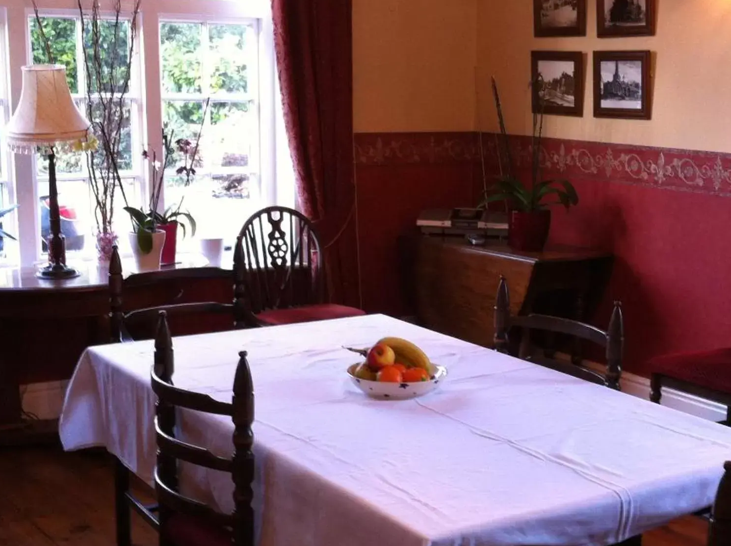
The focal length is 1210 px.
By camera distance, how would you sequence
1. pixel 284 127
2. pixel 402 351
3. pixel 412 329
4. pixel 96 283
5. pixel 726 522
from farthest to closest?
pixel 284 127
pixel 96 283
pixel 412 329
pixel 402 351
pixel 726 522

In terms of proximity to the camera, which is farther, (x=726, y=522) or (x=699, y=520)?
(x=699, y=520)

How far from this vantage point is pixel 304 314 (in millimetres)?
4517

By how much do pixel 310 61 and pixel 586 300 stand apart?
1549mm

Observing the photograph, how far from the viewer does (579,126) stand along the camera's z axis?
5208mm

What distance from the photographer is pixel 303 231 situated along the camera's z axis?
193 inches

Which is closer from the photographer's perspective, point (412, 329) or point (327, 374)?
point (327, 374)

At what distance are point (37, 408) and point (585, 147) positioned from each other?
2.51 meters

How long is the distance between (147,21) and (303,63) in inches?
25.4

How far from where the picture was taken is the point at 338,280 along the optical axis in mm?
5383

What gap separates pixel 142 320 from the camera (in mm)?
4837

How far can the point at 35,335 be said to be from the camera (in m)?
4.89

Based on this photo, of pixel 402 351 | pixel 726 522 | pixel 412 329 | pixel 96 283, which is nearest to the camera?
pixel 726 522

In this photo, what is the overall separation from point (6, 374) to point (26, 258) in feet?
1.61

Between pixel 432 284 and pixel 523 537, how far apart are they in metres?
3.38

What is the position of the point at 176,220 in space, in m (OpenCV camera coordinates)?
(-0.79, -0.22, 5.18)

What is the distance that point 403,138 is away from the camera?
220 inches

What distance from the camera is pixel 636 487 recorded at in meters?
2.20

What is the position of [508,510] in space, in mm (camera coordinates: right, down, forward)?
(248, 415, 2091)

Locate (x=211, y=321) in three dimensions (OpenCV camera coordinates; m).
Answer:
(-0.66, 0.21, 5.25)

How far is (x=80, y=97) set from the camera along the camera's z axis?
495cm

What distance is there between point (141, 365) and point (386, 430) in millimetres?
848
